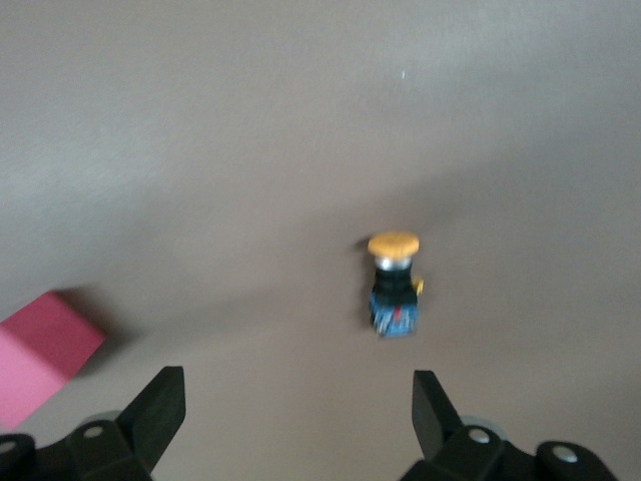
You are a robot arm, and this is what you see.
Input: Distance to pixel x=530, y=365 exceeds distance to the button near x=393, y=286 by how much?
Output: Close to 67 mm.
Input: Camera-to-pixel x=483, y=370 range?
Output: Roughly 368 mm.
Input: How far is pixel x=510, y=35 from where the picture was taken?
Output: It's about 285 mm away.
Input: Estimate the distance that separates pixel x=74, y=219 and the button near x=393, y=286.
Output: Approximately 249 mm.
Input: What is the depth value of pixel x=74, y=219?
Output: I'd say 293 mm.
